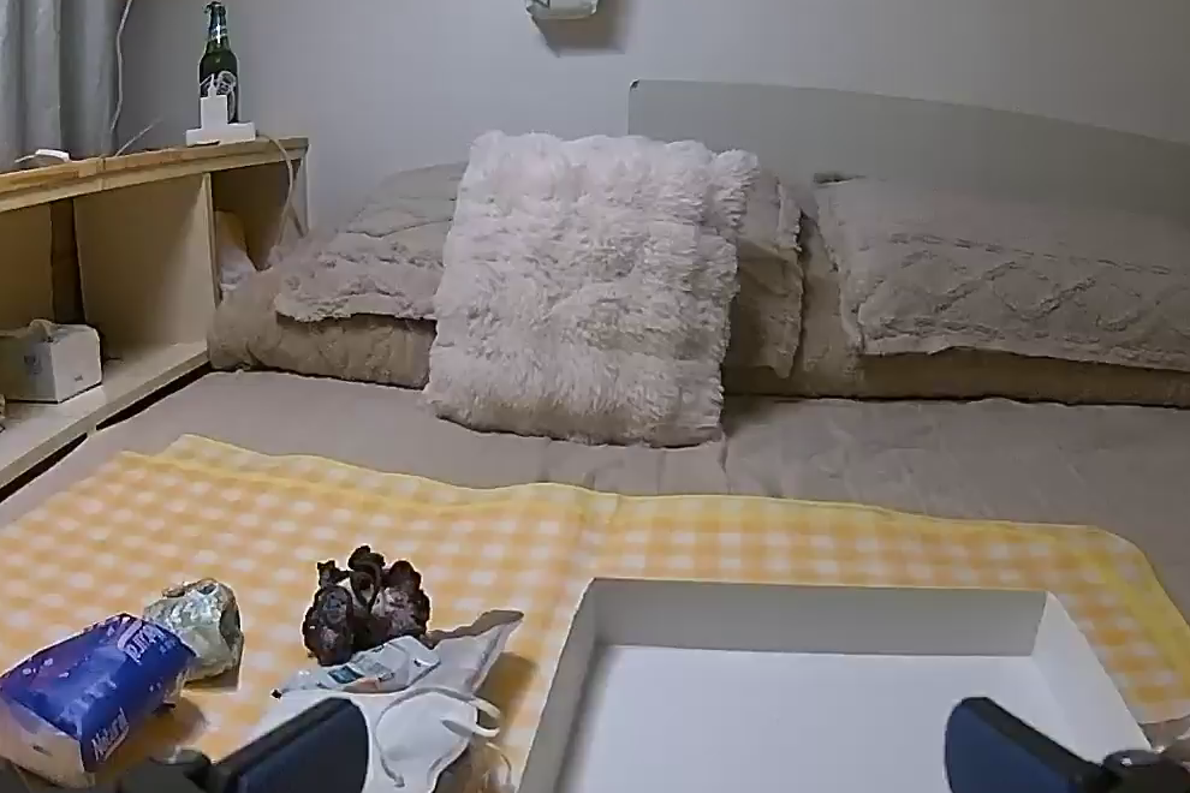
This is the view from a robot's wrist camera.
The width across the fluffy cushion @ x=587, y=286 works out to 34.2 cm.
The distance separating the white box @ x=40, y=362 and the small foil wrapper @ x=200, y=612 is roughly 61.5 cm.
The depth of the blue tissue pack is 37.6 cm.
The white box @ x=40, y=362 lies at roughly 87.5 cm from the camera.
